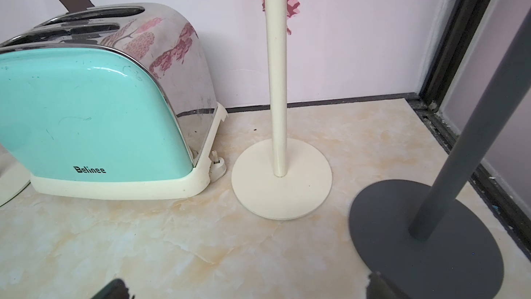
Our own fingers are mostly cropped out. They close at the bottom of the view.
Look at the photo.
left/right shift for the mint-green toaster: Left 6.1 in
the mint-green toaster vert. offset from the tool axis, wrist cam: Up 1.0 in
